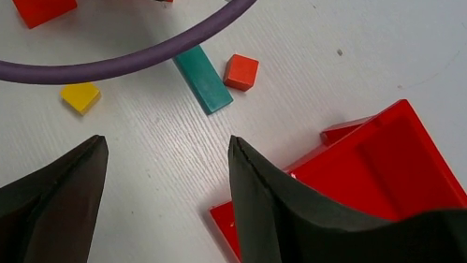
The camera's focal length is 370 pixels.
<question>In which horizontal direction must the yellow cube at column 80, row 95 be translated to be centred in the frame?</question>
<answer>right</answer>
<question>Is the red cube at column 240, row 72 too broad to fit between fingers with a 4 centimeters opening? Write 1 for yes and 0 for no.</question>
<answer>0</answer>
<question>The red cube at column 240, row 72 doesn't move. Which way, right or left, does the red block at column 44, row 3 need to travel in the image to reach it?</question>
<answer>right</answer>
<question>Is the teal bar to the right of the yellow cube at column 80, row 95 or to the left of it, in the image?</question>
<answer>right</answer>
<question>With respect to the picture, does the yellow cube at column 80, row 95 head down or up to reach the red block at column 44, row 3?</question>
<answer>up</answer>
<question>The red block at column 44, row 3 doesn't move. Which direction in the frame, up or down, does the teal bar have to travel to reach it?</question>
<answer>up</answer>
